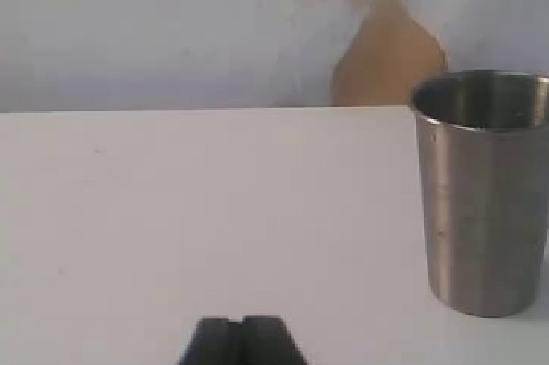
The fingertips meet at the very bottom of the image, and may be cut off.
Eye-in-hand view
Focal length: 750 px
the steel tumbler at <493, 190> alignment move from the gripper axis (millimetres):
right: 135, down: 79
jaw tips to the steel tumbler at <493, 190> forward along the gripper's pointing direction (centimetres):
26
